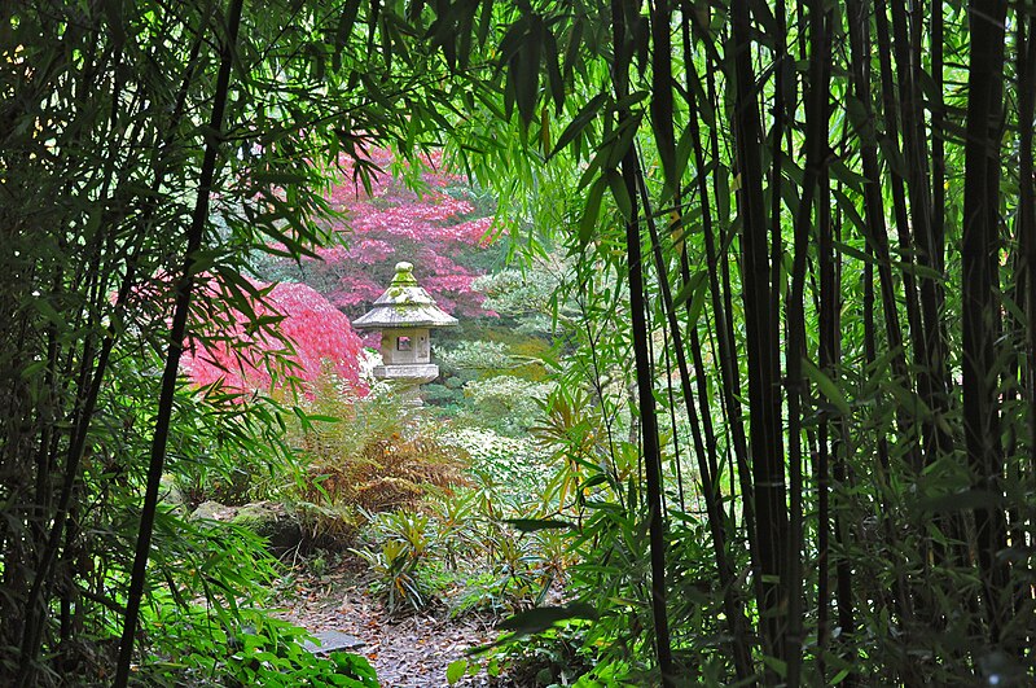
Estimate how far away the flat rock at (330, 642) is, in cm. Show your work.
Edge pixels: (305, 649), (363, 641)
Physical span ≈ 23.5 cm
Span in pixels = √((363 - 305)² + (649 - 641)²) = 59 px
Focal length ≈ 930 px
Distance = focal length × physical span / span in pixels = 930 × 23.5 / 59 = 370.4 cm
